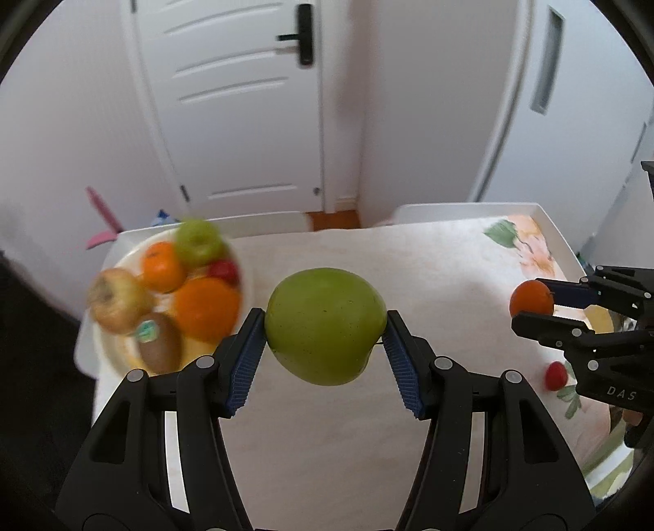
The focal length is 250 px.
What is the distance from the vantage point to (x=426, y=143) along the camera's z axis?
518 mm

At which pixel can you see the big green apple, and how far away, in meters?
(325, 325), 0.091 meters

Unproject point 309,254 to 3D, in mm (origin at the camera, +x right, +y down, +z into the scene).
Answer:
(-18, 2, 279)

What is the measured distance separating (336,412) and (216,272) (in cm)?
16.7

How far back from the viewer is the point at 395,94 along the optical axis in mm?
625

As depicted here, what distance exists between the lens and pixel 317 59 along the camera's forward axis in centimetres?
75.6

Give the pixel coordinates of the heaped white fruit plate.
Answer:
(107, 344)

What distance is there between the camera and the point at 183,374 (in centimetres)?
6.4

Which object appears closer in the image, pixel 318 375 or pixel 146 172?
pixel 318 375

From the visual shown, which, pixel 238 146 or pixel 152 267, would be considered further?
pixel 238 146

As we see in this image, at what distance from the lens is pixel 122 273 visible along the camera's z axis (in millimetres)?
194

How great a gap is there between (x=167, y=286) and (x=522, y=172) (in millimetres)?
581

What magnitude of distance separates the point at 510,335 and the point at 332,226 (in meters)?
1.171

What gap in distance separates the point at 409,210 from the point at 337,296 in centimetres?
23.4

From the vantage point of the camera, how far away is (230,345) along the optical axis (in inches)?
3.33

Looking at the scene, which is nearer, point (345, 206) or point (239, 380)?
point (239, 380)

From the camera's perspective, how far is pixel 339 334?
0.299 ft

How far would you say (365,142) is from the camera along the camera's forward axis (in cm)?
105.0

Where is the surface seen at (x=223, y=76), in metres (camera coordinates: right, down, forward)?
(-0.408, -0.706, 0.764)
